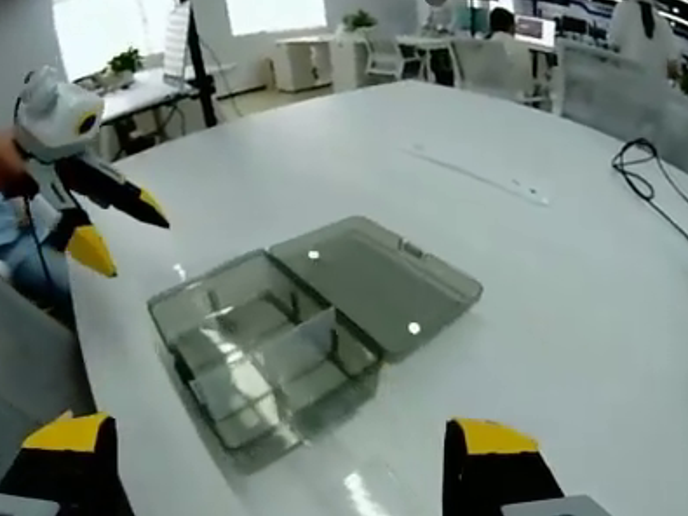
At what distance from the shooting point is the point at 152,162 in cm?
67.5

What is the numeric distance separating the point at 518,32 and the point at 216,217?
110.24 inches

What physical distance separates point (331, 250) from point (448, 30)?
394.9 centimetres

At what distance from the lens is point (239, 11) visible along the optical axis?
4.046 m

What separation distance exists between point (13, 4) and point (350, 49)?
165.21 inches

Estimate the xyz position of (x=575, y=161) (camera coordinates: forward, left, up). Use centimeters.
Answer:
(61.7, -47.2, 18.8)

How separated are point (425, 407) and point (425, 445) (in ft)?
0.101

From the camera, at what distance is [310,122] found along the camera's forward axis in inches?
31.78

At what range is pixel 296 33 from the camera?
467.3 cm

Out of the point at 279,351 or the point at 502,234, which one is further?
the point at 502,234

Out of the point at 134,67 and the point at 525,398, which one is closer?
the point at 525,398

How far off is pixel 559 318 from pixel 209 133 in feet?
2.636

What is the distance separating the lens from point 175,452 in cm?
21.0

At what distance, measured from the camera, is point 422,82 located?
1.199m

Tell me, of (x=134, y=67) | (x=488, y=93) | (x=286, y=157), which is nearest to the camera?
(x=286, y=157)

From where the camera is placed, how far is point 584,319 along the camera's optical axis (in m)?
0.299

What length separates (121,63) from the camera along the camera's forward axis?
245.8cm

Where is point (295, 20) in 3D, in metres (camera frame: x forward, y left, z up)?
(4.537, 0.570, 3.455)

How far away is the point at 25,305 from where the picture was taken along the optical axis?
245 mm

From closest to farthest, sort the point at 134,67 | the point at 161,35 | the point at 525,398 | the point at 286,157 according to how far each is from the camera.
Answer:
the point at 525,398, the point at 286,157, the point at 134,67, the point at 161,35

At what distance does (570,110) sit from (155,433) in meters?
1.917

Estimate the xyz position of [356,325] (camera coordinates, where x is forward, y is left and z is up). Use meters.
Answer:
(0.251, -0.009, -0.046)

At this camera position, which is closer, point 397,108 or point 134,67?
point 397,108
